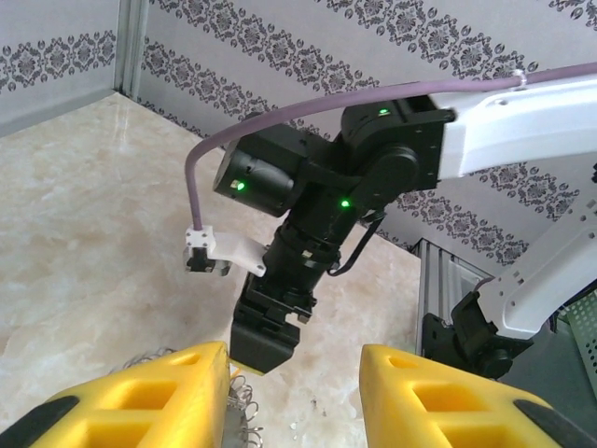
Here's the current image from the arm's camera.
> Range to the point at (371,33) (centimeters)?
Maybe 61.0cm.
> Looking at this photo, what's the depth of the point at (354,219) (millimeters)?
That's 276mm.
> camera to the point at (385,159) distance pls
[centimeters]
That's 23.3cm.
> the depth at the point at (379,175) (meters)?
Depth: 0.242m.
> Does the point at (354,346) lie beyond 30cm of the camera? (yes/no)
Yes
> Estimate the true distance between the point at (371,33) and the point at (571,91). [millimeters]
It comes to 444mm.
